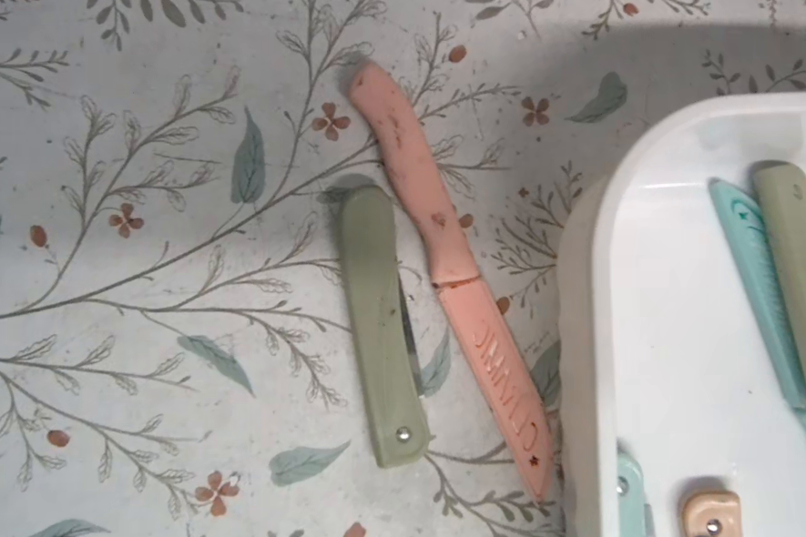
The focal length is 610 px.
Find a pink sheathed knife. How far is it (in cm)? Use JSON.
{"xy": [490, 349], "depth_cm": 23.9}
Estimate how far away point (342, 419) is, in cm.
23.7
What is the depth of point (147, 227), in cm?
23.9
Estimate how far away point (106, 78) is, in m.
0.24
